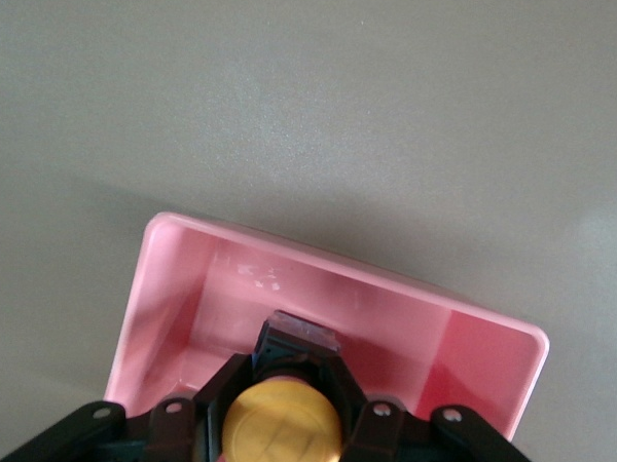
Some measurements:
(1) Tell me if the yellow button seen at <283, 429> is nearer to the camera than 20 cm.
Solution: yes
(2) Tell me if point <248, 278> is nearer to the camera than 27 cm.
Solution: yes
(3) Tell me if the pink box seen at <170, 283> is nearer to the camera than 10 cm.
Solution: no
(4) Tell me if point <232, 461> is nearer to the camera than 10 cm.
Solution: no
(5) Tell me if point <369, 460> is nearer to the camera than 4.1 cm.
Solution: no
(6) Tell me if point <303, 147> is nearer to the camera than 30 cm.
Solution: yes
